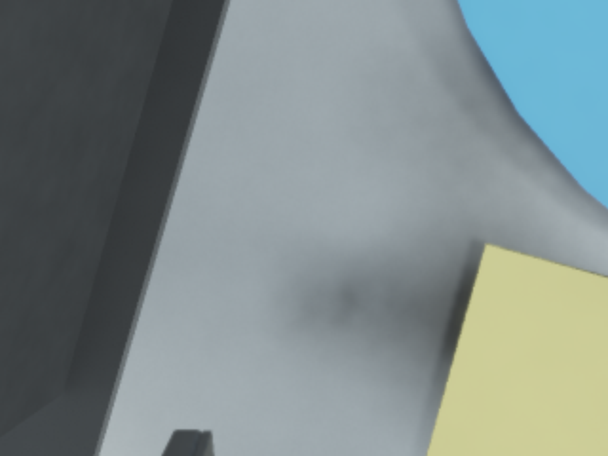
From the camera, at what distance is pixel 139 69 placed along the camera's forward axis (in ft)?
3.64

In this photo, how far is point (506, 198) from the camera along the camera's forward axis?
21.0 centimetres

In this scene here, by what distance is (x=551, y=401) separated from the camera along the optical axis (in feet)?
0.69

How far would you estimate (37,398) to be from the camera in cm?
115.2

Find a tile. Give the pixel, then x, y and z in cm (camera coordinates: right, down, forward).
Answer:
(578, 398), at (6.8, 4.2, 21.0)

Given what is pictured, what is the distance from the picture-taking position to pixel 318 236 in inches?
8.67

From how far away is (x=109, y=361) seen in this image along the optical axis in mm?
1221

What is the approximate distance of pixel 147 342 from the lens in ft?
0.76
